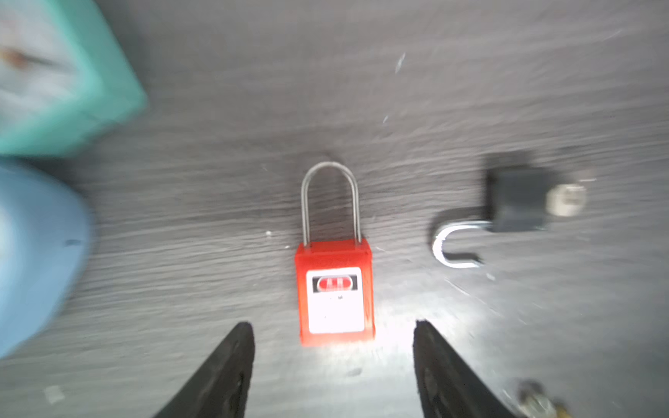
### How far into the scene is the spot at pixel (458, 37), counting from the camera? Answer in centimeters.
13.2

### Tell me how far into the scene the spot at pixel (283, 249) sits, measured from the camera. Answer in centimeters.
14.8

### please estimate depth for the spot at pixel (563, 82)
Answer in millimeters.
137

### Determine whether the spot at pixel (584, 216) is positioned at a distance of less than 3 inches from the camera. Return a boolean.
False

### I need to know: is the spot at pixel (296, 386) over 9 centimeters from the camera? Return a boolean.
True

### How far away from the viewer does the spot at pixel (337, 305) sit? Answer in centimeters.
13.3

